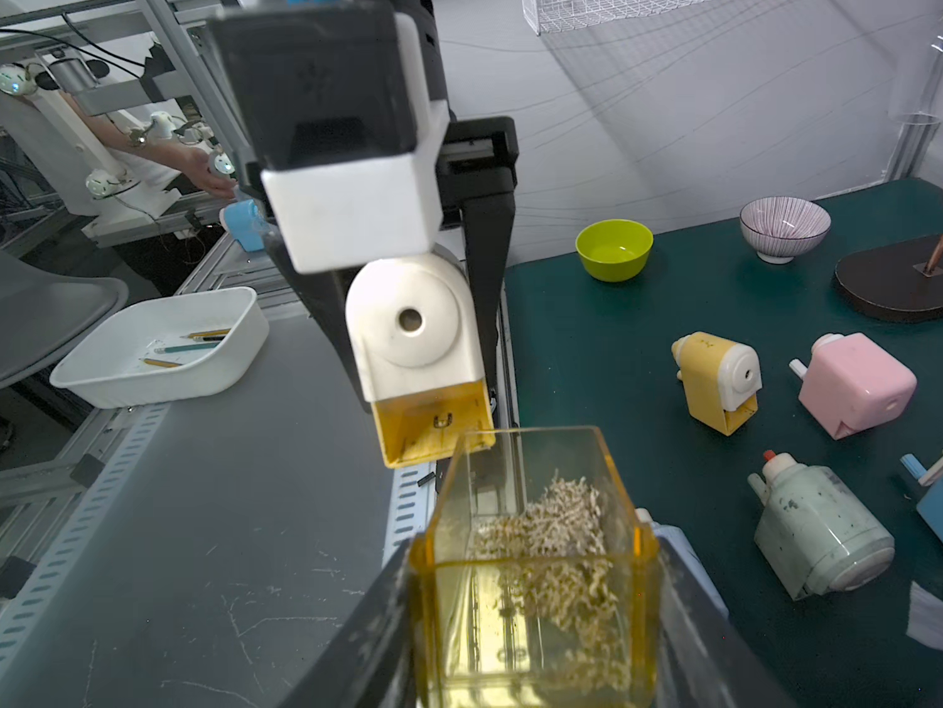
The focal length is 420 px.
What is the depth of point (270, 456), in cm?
49.5
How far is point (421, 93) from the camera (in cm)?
9.3
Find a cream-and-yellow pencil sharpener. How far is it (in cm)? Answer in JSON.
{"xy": [717, 364], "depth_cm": 39.5}
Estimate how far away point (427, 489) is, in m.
0.44
